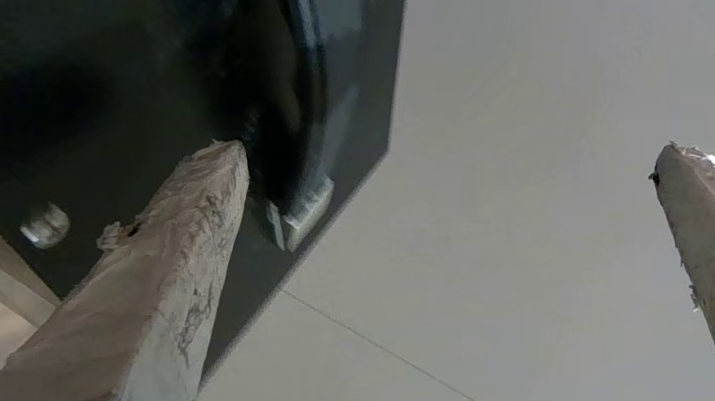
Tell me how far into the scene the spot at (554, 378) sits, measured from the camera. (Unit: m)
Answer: 0.438m.
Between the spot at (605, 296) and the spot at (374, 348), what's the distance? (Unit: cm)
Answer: I get 21.0cm.
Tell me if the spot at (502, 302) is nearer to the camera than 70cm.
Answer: yes
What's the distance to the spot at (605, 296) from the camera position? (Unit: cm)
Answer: Maybe 41.2cm.
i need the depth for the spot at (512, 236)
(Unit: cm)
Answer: Its depth is about 43.6cm.
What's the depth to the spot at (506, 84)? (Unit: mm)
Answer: The depth is 421mm.
